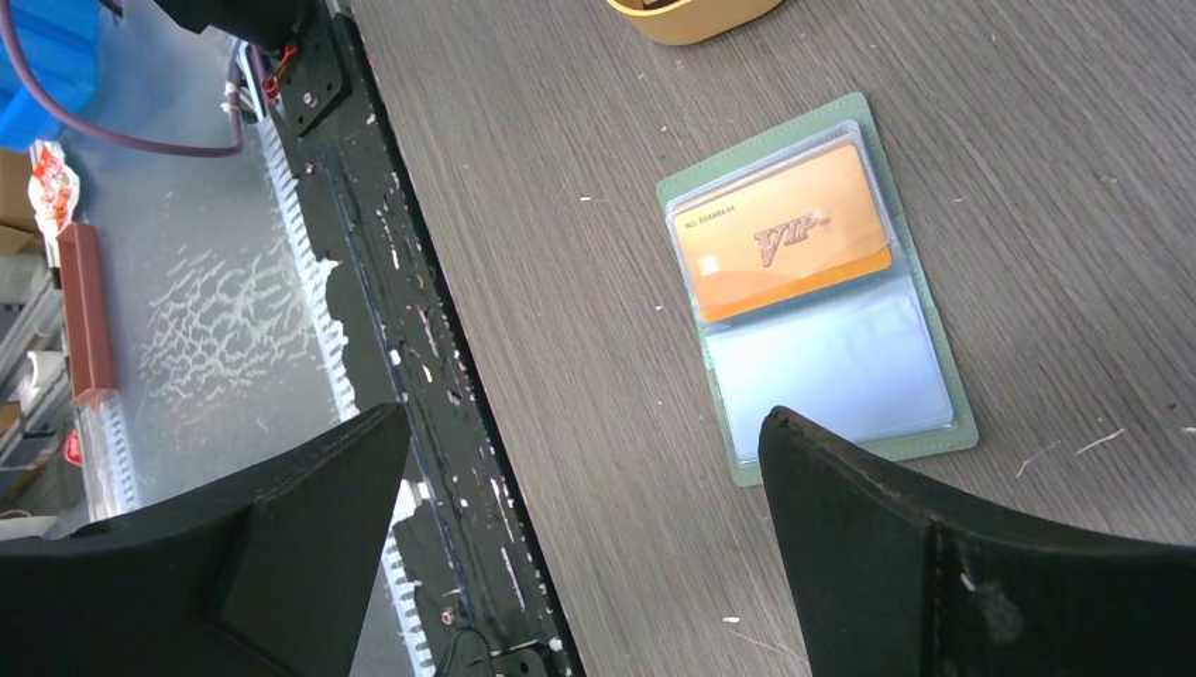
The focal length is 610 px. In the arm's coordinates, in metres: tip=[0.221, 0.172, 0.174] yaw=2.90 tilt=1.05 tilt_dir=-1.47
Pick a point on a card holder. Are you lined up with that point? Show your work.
Card holder: pixel (815, 316)
Going straight down, the gripper lands at: (756, 409)
Error right in the image: about 0.031 m
Error up in the image: about 0.041 m
Image right, in the arm's axes = (cos(yaw), sin(yaw)) = (cos(2.90), sin(2.90)) = (-0.971, 0.239)
Image up, in the arm's axes = (-sin(yaw), cos(yaw)) = (-0.239, -0.971)
Move = error right * image right + error up * image up = 0.031 * (-0.971, 0.239) + 0.041 * (-0.239, -0.971) = (-0.040, -0.032) m
Target = tip + move = (0.221, 0.172) + (-0.040, -0.032) = (0.181, 0.140) m
Distance to move = sqrt((-0.040)^2 + (-0.032)^2) = 0.051 m
Lined up (within 0.02 m)? 0.051 >= 0.02, so no
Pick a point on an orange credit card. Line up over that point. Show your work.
Orange credit card: pixel (783, 239)
Going straight down, the gripper lands at: (756, 409)
Error right in the image: about 0.020 m
Error up in the image: about 0.075 m
Image right, in the arm's axes = (cos(yaw), sin(yaw)) = (cos(2.90), sin(2.90)) = (-0.971, 0.239)
Image up, in the arm's axes = (-sin(yaw), cos(yaw)) = (-0.239, -0.971)
Move = error right * image right + error up * image up = 0.020 * (-0.971, 0.239) + 0.075 * (-0.239, -0.971) = (-0.037, -0.068) m
Target = tip + move = (0.221, 0.172) + (-0.037, -0.068) = (0.184, 0.104) m
Distance to move = sqrt((-0.037)^2 + (-0.068)^2) = 0.077 m
Lined up already (within 0.02 m)? 0.077 >= 0.02, so no
